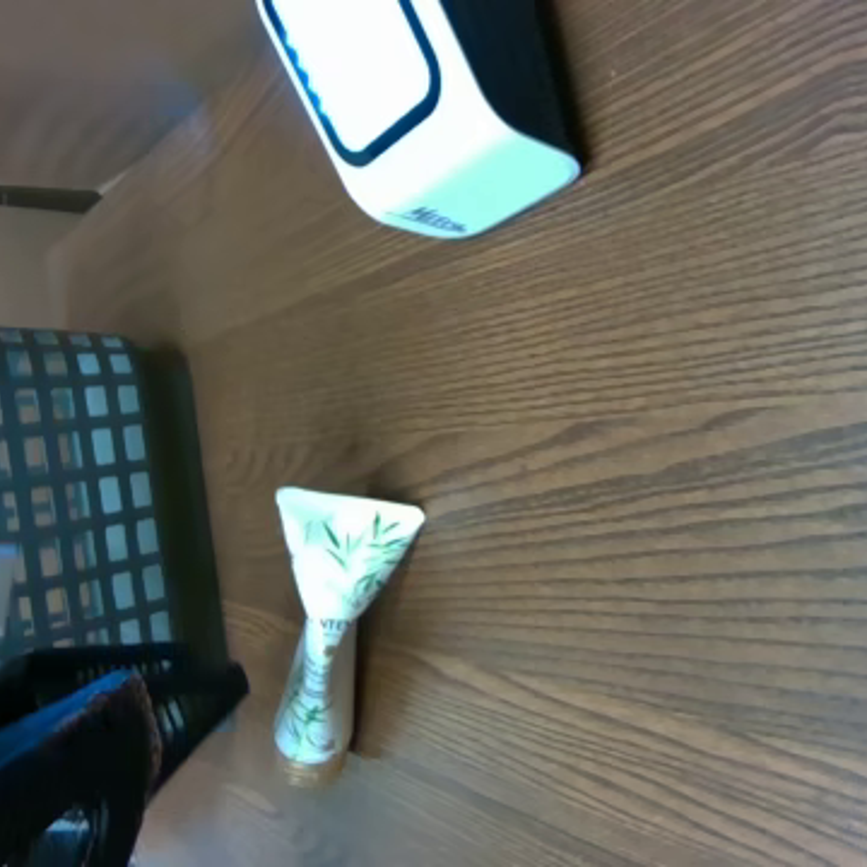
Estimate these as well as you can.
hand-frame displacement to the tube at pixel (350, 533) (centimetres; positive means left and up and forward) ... 9.4, -14.6, 27.5
